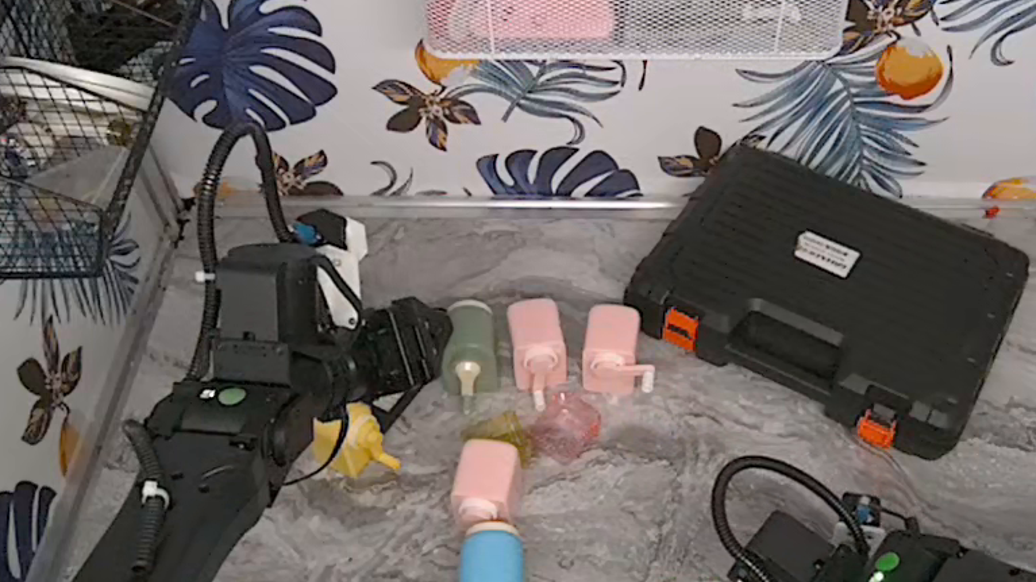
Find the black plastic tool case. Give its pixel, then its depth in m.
(924, 315), 1.049 m
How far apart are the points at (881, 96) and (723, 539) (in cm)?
65.9
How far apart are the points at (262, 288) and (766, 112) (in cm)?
72.2
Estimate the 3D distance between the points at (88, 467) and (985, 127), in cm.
107.7
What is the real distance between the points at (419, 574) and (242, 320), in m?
0.389
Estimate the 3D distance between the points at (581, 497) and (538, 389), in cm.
12.8
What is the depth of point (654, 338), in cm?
109.4
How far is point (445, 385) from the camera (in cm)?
106.1
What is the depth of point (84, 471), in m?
1.059
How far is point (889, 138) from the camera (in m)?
1.214
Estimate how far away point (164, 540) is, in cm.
51.1
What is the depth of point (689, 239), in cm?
111.3
